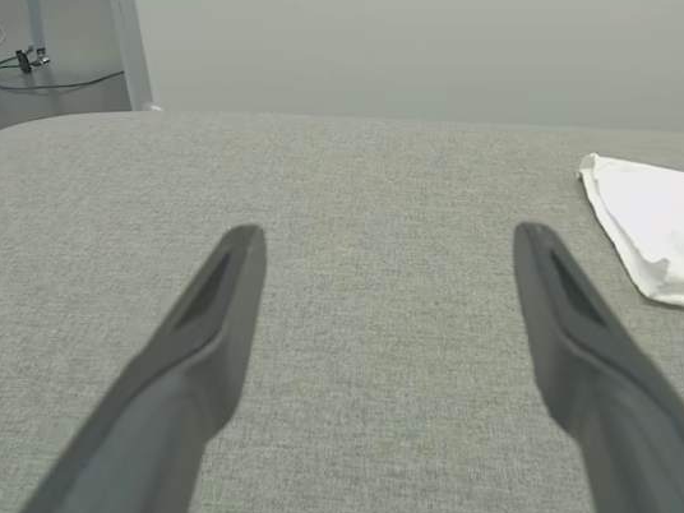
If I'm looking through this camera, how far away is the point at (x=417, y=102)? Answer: 696 mm
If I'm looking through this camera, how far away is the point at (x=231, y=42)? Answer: 687 mm
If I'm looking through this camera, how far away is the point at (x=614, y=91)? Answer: 654 mm
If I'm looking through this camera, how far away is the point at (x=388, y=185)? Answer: 365 mm
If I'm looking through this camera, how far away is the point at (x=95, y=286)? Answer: 302 mm
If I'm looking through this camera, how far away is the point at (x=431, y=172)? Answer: 378 mm
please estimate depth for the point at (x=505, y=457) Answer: 226 mm
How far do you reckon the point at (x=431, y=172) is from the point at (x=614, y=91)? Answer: 389 mm
